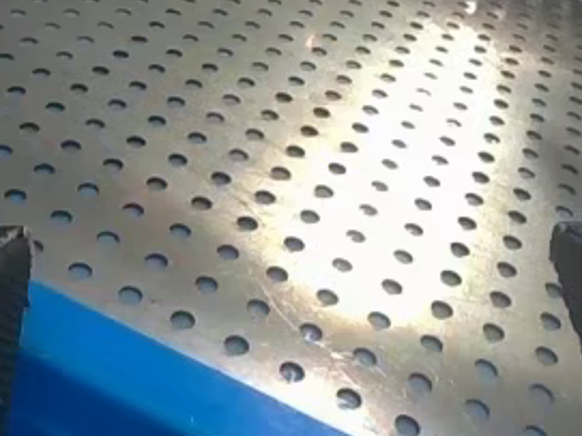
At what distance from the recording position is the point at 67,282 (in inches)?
8.14

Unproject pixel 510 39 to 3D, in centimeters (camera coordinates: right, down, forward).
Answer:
(10.2, -8.5, 40.6)

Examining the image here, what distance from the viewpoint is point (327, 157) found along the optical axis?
28.8 centimetres

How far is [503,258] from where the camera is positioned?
272mm

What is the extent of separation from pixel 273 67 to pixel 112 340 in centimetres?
21.1

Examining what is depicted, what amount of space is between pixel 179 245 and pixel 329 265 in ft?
0.145

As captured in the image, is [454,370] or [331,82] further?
[331,82]

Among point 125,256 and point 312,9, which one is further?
point 312,9

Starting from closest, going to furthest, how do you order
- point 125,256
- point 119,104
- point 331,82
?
1. point 125,256
2. point 119,104
3. point 331,82

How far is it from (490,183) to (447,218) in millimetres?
33

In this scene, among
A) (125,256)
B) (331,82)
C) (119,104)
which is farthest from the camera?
(331,82)

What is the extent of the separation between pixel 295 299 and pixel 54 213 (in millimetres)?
69

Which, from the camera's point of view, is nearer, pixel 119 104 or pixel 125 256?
pixel 125 256

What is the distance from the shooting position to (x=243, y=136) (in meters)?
0.282

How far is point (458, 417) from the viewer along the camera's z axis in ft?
0.706

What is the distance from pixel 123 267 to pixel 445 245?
0.104 meters

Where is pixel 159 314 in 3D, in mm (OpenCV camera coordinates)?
(-33, 24, 210)

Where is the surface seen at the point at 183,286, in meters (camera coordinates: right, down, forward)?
(-0.028, 0.018, 0.219)

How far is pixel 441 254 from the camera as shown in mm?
264

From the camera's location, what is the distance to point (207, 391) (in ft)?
0.412

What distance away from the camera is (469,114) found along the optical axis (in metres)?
0.338

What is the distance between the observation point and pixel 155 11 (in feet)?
1.094

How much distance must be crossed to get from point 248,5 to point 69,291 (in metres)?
0.192
